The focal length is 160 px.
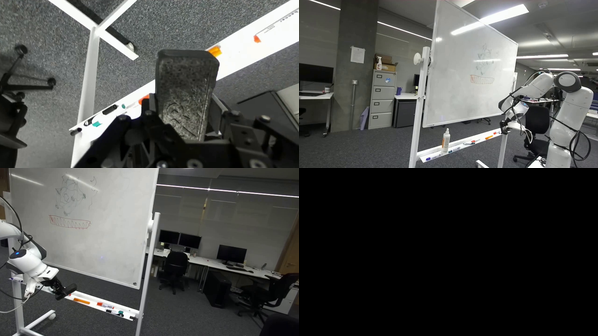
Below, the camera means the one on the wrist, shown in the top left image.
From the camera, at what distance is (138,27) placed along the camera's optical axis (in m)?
1.150

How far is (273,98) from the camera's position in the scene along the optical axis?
2109 millimetres

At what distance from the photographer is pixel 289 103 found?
84.50 inches

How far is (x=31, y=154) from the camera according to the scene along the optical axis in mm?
2889

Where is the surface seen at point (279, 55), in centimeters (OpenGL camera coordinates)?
(127.5, 28.0, -162.0)

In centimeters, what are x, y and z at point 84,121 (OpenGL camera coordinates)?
(-20.3, -11.7, -51.1)

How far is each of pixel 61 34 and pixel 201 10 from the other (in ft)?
3.170

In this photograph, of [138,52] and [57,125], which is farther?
[57,125]

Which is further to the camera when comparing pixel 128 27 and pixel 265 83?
pixel 265 83

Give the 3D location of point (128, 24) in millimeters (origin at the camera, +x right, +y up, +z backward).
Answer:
(-141, 408, -1121)

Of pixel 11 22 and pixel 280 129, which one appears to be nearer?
pixel 280 129

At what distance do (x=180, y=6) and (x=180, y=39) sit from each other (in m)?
0.279

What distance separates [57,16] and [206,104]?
1.149 meters

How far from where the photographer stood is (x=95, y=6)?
99.6 centimetres

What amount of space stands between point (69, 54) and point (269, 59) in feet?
6.119

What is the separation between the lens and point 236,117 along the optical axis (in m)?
0.122

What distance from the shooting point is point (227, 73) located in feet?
1.227

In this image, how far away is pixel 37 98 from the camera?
163.4 centimetres

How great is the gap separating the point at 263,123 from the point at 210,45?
1390 millimetres

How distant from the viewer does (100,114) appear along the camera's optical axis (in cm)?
48.0

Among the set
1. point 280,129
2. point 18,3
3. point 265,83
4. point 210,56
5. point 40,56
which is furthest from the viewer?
point 265,83

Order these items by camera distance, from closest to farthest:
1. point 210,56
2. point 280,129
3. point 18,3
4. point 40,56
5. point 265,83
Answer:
point 280,129
point 210,56
point 18,3
point 40,56
point 265,83

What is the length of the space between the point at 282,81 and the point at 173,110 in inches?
97.36
